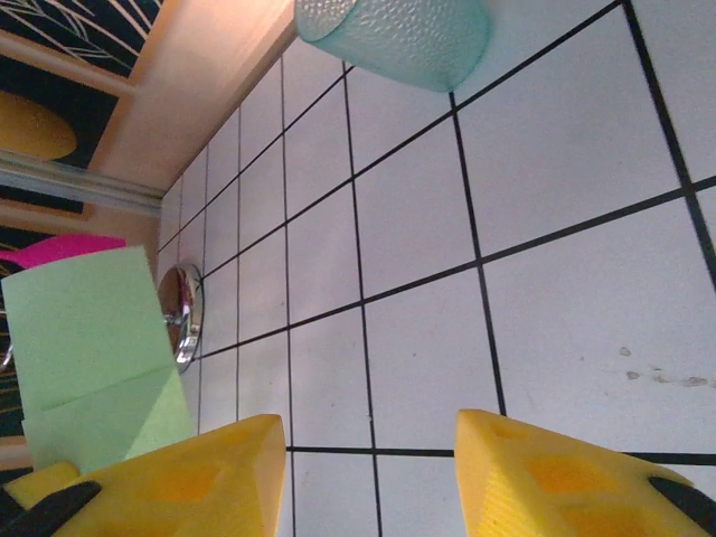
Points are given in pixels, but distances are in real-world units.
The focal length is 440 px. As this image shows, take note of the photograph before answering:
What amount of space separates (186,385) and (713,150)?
1.830ft

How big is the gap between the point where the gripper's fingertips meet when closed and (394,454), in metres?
0.20

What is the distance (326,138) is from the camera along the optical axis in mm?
385

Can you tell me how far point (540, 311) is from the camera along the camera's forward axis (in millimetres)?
214

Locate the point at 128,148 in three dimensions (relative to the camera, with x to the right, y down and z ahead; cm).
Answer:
(-35.3, -19.2, 67.4)

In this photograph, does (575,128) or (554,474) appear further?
(575,128)

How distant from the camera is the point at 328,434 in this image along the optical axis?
1.065 ft

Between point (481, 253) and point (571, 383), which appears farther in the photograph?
point (481, 253)

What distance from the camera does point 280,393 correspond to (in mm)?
383

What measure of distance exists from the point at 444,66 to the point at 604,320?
6.37 inches

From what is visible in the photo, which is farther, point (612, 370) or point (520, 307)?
point (520, 307)

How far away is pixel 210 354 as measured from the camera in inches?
20.06

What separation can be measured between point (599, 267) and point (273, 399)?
290 mm

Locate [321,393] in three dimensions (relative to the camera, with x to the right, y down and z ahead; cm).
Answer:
(-2.8, 9.2, 33.8)

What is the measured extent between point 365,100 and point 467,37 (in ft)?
0.39

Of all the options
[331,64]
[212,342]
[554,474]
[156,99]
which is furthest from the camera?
[156,99]

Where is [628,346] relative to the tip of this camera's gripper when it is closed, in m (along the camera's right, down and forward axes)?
(0.111, -0.004, 0.089)

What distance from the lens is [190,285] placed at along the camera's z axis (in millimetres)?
555

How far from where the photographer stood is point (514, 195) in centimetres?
23.4

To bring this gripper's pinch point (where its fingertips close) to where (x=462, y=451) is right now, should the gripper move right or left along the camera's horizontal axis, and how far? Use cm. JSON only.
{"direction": "right", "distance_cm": 1.8}

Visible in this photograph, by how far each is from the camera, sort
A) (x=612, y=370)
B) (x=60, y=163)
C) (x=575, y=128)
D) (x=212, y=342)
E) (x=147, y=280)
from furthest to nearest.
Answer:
(x=60, y=163) > (x=212, y=342) > (x=147, y=280) > (x=575, y=128) > (x=612, y=370)

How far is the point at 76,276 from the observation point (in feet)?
1.01

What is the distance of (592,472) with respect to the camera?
0.07 metres

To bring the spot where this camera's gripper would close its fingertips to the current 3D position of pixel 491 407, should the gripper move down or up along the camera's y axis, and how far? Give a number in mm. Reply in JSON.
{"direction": "down", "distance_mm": 35}

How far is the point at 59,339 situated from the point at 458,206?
27.5cm

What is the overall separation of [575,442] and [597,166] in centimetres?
16.9

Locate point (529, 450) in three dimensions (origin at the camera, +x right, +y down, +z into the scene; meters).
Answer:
(0.028, 0.029, 0.071)
